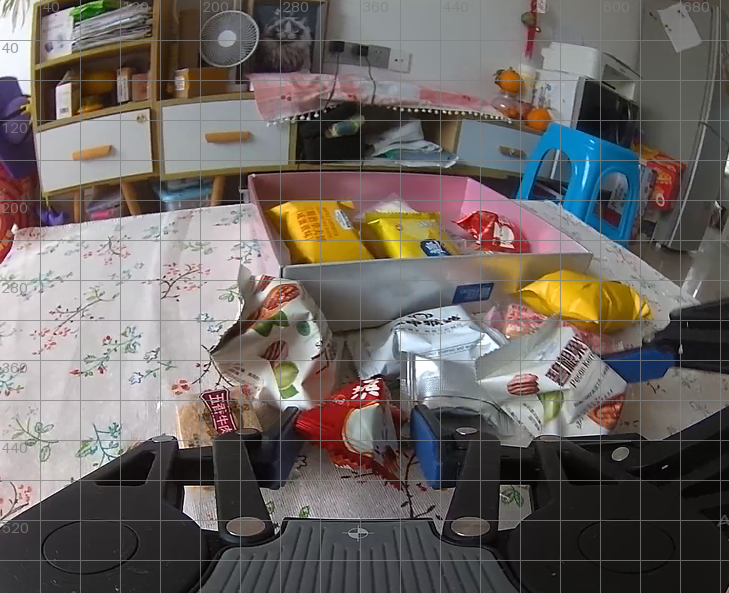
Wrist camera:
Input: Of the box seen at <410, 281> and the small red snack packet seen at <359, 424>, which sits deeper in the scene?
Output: the box
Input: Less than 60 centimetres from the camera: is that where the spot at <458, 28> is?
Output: no
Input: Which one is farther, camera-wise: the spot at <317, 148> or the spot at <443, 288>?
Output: the spot at <317, 148>
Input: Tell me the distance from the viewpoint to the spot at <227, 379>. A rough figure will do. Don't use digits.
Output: eighteen centimetres
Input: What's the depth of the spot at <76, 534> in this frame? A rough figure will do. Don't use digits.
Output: four centimetres
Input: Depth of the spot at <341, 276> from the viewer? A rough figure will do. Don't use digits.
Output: twenty-one centimetres
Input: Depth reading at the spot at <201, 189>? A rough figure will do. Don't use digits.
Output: one hundred five centimetres
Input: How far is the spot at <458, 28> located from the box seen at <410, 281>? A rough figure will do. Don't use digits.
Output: one hundred forty-eight centimetres
